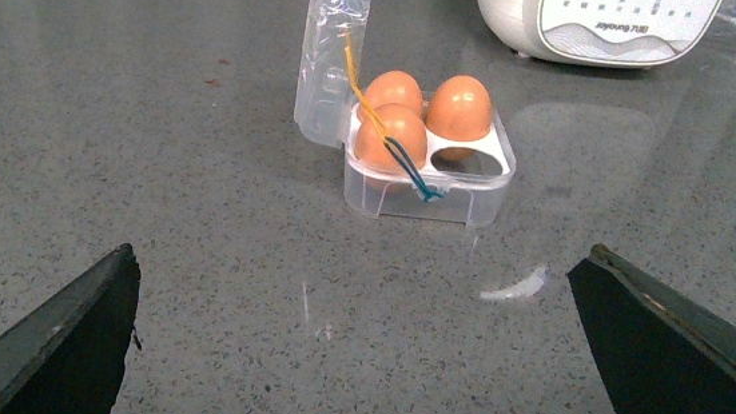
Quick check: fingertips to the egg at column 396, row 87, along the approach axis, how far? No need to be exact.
Around 10 inches.

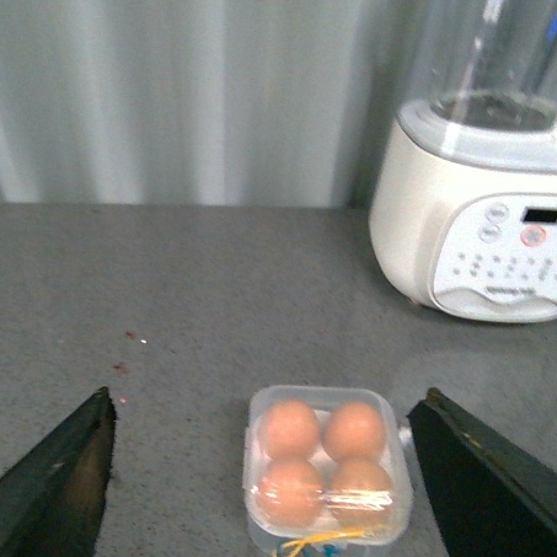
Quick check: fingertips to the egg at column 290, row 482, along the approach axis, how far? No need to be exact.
Around 5 inches.

